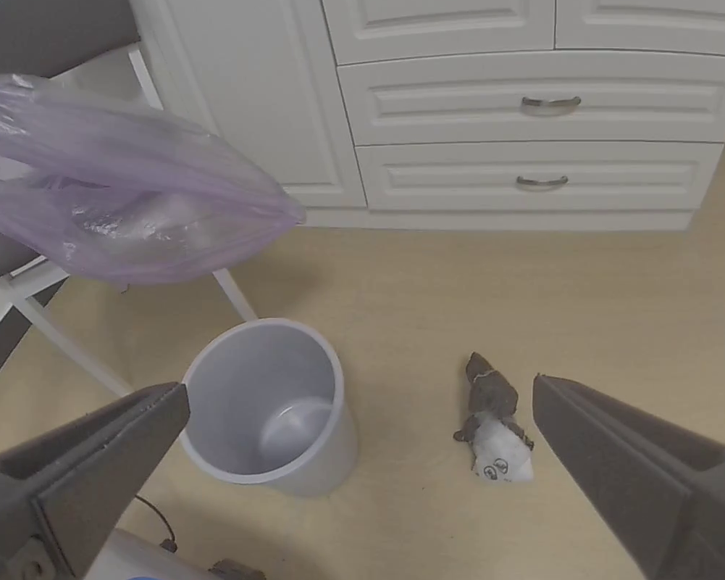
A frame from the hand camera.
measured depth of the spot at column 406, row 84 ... 0.622 metres
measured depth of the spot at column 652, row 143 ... 0.594 metres
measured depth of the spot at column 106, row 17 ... 0.527 metres
